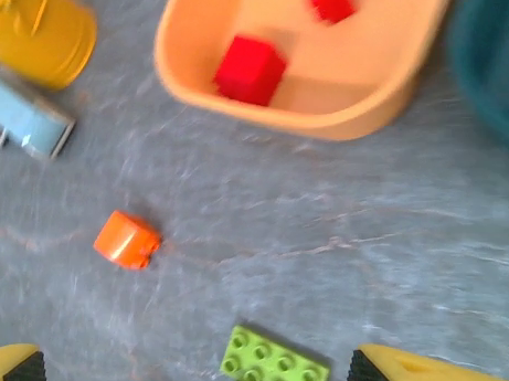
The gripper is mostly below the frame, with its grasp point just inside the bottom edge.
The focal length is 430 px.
What horizontal-and-vertical displacement aligns the gripper with the light orange tub near (348,83) in centimetres? Right by 9.9 cm, then up by 2.0 cm
By how much, and which way, is the teal container near (495,42) off to the side of the gripper in centimetres? Right by 16.5 cm
How far ahead of the fingertips, along the approach axis, is the light orange tub near (348,83) in centimetres? 21.6 cm
To have my jaws aim straight at the teal container near (495,42), which way in my camera view: up or down? Up
In the approach direction, what's the distance between the fingertips and the teal container near (495,42) in centimetres? 18.2 cm
